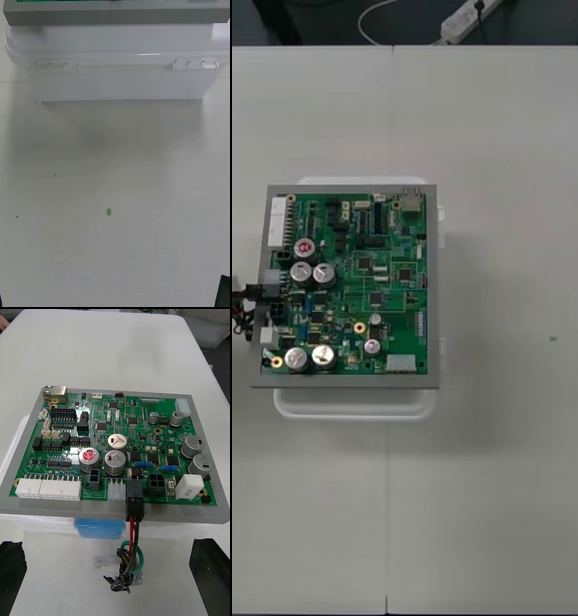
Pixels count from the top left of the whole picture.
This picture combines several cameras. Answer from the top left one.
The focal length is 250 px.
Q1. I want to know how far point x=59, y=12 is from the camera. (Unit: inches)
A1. Point x=59, y=12 sits about 8 inches away.

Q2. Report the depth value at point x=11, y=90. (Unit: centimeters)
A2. Close to 36 centimeters.

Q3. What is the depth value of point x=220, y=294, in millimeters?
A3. Roughly 95 millimeters.

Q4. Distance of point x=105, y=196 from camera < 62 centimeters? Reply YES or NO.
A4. YES

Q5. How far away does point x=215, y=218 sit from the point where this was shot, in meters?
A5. The depth is 0.30 meters.

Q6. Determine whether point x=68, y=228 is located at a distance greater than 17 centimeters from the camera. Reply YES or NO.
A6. YES

